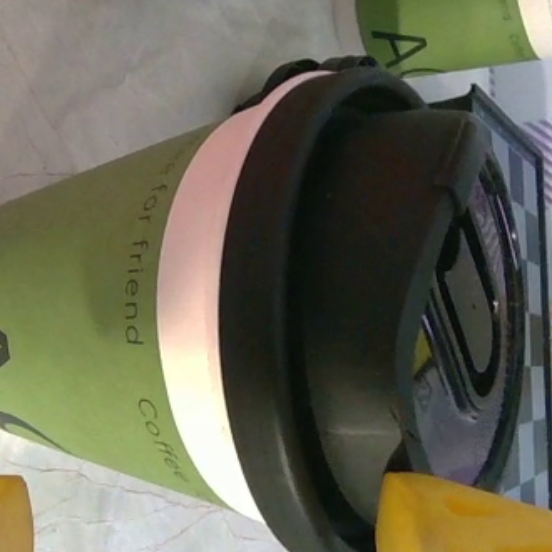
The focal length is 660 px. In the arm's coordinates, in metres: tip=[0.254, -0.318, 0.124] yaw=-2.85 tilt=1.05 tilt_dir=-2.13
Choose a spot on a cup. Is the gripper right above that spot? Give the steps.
Cup: pixel (258, 313)
Spot straight below the gripper: (203, 510)
Offset right in the image: about -0.006 m, after correcting for the viewing angle (in raw pixels, the point is right of the landing spot)
Offset up in the image: about 0.027 m
Image right, in the arm's axes = (cos(yaw), sin(yaw)) = (cos(-2.85), sin(-2.85)) = (-0.958, -0.287)
Image up, in the arm's axes = (-sin(yaw), cos(yaw)) = (0.287, -0.958)
Move = offset right * image right + offset up * image up = -0.006 * (-0.958, -0.287) + 0.027 * (0.287, -0.958) = (0.013, -0.024) m
New position = tip + move = (0.254, -0.318) + (0.013, -0.024) = (0.267, -0.342) m
Distance to move = sqrt(0.013^2 + (-0.024)^2) = 0.027 m
Lined up (within 0.02 m)? 0.027 >= 0.02, so no
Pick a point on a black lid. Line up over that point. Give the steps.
Black lid: pixel (362, 183)
Spot straight below the gripper: (203, 510)
Offset right in the image: about 0.005 m
Offset up in the image: about 0.044 m
Image right, in the arm's axes = (cos(yaw), sin(yaw)) = (cos(-2.85), sin(-2.85)) = (-0.958, -0.287)
Image up, in the arm's axes = (-sin(yaw), cos(yaw)) = (0.287, -0.958)
Move = offset right * image right + offset up * image up = 0.005 * (-0.958, -0.287) + 0.044 * (0.287, -0.958) = (0.008, -0.044) m
New position = tip + move = (0.254, -0.318) + (0.008, -0.044) = (0.262, -0.362) m
Distance to move = sqrt(0.008^2 + (-0.044)^2) = 0.045 m
Lined up already (within 0.02 m)? 0.045 >= 0.02, so no
